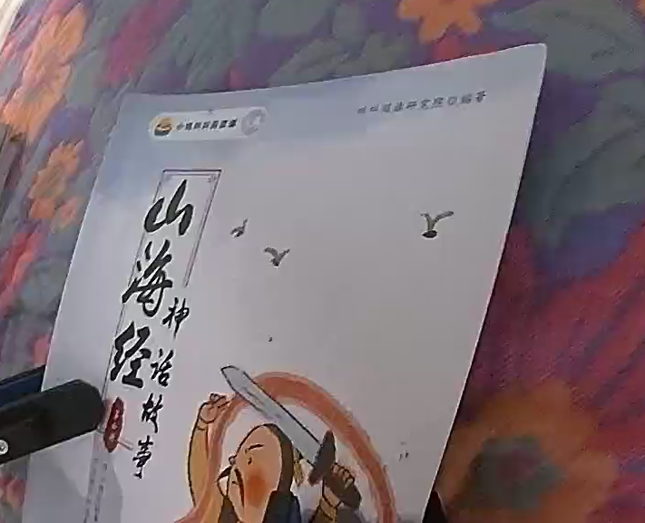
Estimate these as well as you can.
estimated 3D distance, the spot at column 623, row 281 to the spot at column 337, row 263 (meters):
0.07
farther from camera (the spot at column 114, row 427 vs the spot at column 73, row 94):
spot at column 73, row 94
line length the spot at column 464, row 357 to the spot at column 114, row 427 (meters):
0.12
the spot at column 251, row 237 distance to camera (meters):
0.16
